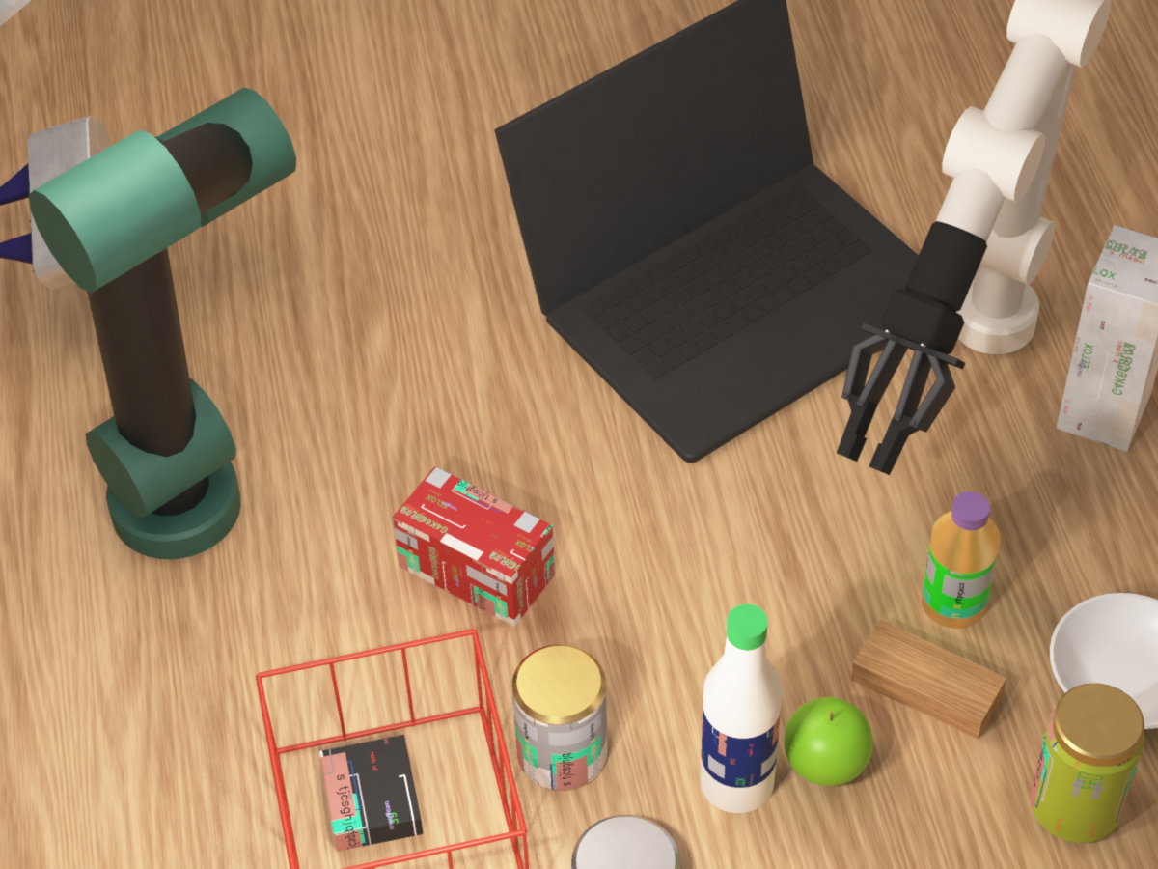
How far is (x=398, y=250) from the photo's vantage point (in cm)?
232.0

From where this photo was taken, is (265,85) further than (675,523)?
Yes

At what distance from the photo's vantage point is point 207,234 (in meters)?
2.338

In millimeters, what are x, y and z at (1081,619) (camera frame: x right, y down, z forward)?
(422, 155, 2017)

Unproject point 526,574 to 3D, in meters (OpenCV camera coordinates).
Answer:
(-0.044, 0.117, 2.015)

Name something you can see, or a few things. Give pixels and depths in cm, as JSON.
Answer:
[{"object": "bottle", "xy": [961, 563], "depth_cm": 196.2}]

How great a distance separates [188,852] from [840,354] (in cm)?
74.7

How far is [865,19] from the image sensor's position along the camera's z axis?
2.512 metres

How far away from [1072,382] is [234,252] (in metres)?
0.807

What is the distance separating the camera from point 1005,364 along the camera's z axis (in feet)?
7.270

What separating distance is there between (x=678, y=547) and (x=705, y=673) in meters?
0.131

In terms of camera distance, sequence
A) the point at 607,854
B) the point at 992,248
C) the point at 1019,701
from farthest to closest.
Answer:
the point at 992,248
the point at 1019,701
the point at 607,854

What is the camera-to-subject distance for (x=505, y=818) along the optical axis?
1.930 metres

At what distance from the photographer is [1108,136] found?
94.40 inches

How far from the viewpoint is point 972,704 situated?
1958 mm

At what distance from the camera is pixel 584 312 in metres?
2.250

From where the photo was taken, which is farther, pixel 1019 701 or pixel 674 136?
pixel 674 136

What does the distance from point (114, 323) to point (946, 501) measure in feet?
2.444
